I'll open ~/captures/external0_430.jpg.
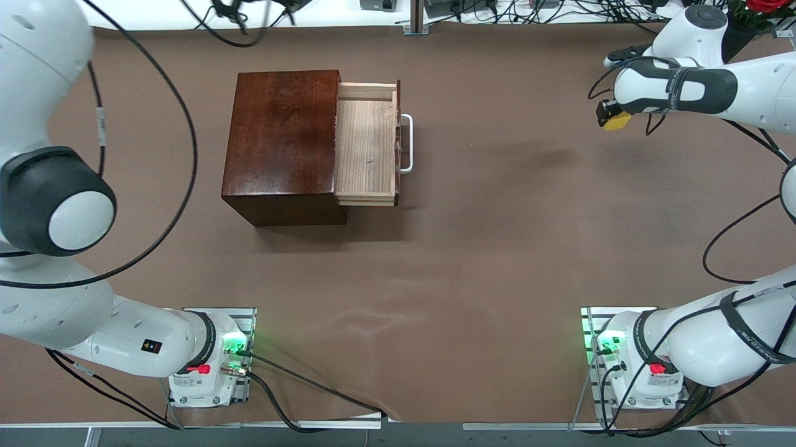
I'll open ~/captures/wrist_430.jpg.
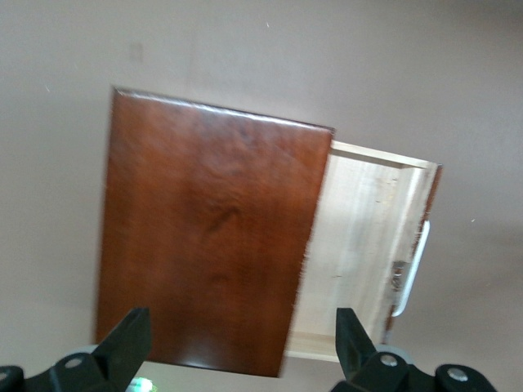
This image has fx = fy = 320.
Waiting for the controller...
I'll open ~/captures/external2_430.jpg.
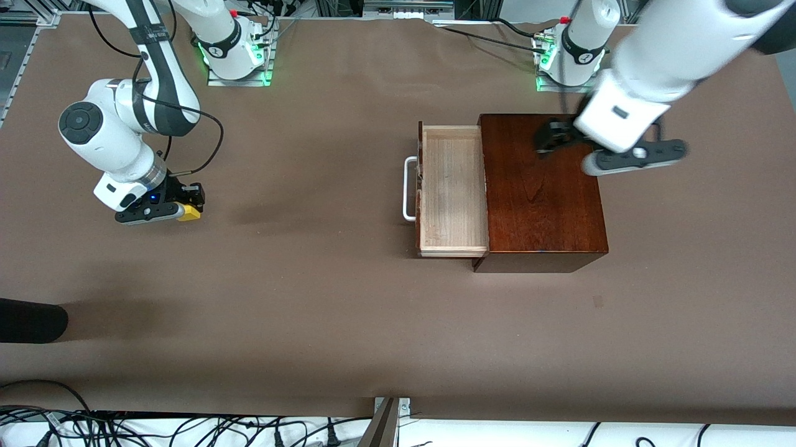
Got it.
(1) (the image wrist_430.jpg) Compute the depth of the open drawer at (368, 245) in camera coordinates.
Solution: About 19 inches.
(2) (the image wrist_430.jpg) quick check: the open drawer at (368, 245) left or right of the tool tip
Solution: For the open drawer at (368, 245), it's right.
